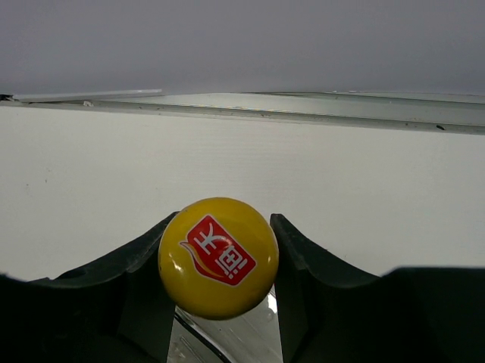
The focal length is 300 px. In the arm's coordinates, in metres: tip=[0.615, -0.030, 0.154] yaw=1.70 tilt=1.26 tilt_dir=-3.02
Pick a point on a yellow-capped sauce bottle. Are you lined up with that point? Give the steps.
Yellow-capped sauce bottle: pixel (218, 257)
Going straight down, the gripper lands at: (231, 256)
Error right in the image ≈ -0.001 m
Error up in the image ≈ -0.027 m
Image right, in the arm's axes = (cos(yaw), sin(yaw)) = (cos(1.70), sin(1.70)) = (-0.129, 0.992)
Image up, in the arm's axes = (-sin(yaw), cos(yaw)) = (-0.992, -0.129)
Move = error right · image right + error up · image up = -0.001 · (-0.129, 0.992) + (-0.027) · (-0.992, -0.129) = (0.027, 0.002) m
Goal = tip + move = (0.615, -0.030) + (0.027, 0.002) = (0.642, -0.028) m
Distance to move = √(0.027² + 0.002²) = 0.027 m
Lined up (within 0.02 m)? 0.027 ≥ 0.02, so no
